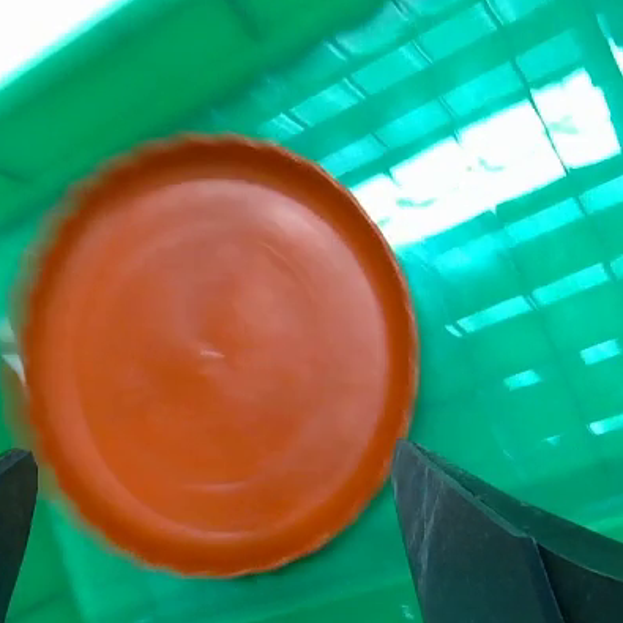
> Sliding the ribbed green bin at (535, 144) straight sideways out of the frame, which way is the longer trip, right or left?
Left
> Splitting the image down the middle and listing items per half, on which half's list, right or left, does the ribbed green bin at (535, 144) appear?
Right
